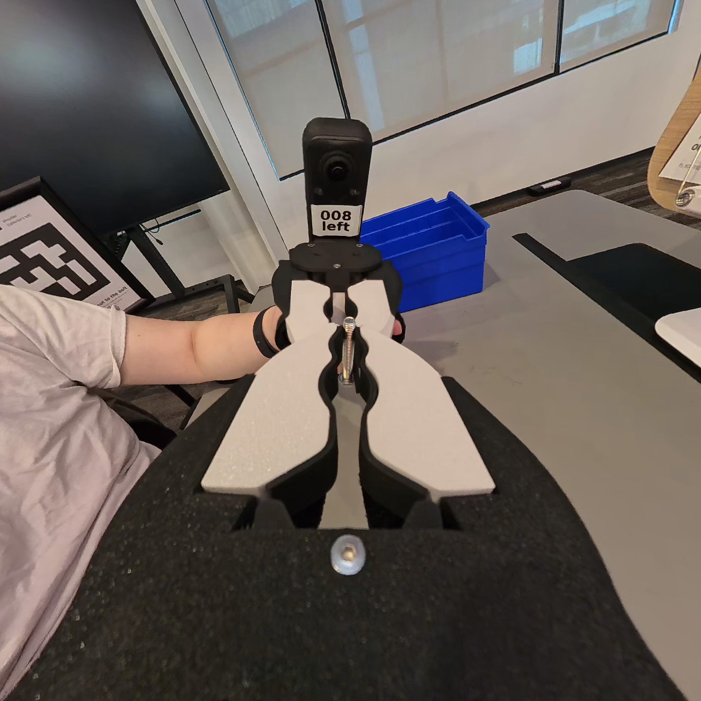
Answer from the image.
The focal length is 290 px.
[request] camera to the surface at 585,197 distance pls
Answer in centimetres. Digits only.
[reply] 57.9
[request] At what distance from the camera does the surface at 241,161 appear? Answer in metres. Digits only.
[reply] 2.325
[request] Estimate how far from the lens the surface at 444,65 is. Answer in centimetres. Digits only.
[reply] 214.0
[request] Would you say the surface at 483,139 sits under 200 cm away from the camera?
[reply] No.
